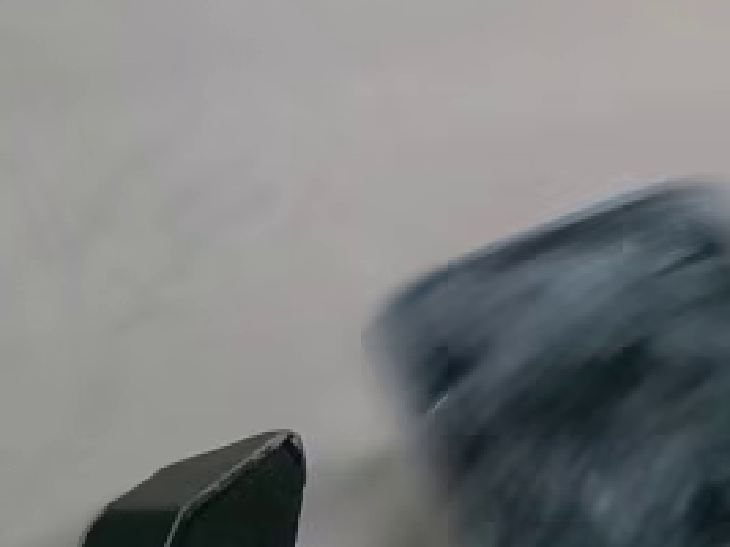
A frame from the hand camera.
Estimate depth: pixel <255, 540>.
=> 9.1 cm.
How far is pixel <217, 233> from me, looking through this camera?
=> 15.2 cm.
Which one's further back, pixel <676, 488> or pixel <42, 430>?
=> Pixel <42, 430>.
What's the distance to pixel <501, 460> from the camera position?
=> 10.4 cm.
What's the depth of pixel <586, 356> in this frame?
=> 10.9 cm.
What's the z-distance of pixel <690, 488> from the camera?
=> 9.9 cm.
